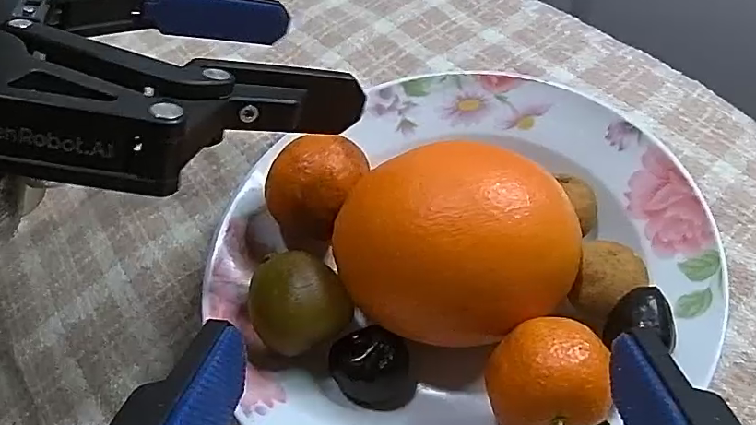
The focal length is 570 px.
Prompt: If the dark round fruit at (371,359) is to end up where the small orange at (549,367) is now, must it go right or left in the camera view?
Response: right

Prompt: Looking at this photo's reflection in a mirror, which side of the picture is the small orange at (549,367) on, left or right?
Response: left

